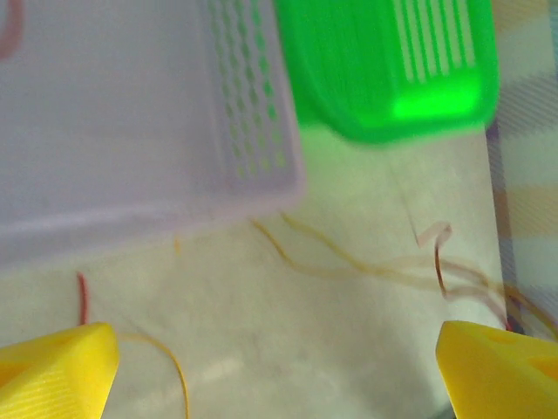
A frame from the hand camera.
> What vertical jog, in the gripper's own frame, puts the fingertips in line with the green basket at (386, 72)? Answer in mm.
up 44
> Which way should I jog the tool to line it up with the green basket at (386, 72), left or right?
right
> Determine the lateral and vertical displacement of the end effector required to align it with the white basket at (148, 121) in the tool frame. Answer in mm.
left 85, up 25
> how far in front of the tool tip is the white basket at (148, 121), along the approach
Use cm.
16.6
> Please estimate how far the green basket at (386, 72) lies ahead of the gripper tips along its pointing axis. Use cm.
34.5
